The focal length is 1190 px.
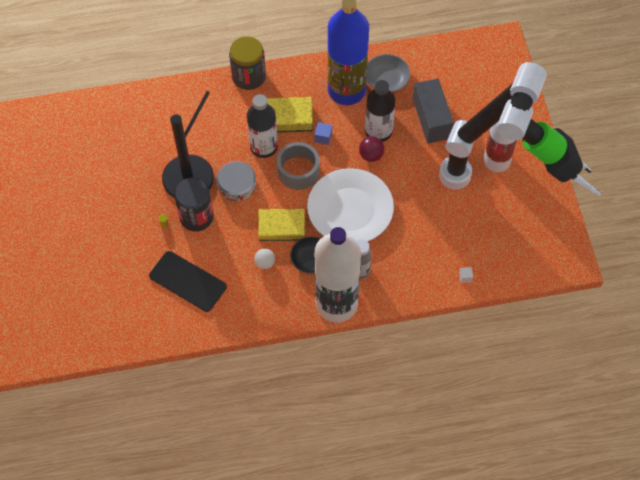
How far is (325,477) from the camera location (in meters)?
3.112

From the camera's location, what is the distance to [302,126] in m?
2.629

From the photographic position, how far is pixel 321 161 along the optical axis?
261.4cm

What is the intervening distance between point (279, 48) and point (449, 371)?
118.5 centimetres

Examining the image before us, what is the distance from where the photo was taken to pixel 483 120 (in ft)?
7.667

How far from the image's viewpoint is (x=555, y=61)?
146.09 inches

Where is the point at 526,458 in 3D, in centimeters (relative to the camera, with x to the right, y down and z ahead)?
(54.5, 57.7, 313.2)

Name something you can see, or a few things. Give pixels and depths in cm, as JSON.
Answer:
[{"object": "bowl", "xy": [388, 71], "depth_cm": 271.8}, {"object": "block", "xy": [432, 110], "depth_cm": 259.5}]

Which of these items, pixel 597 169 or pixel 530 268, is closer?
pixel 530 268

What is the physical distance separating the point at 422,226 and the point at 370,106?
279 mm

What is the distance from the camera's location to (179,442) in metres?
3.157

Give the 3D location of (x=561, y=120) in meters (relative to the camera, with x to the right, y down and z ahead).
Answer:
(0.735, -0.364, 3.611)

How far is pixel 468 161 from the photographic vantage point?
2576 mm

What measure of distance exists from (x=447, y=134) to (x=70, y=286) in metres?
0.879

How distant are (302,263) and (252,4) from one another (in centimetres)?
155.9

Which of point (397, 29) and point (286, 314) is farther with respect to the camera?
point (397, 29)

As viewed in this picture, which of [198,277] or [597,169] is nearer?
[198,277]

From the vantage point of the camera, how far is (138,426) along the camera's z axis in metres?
3.177
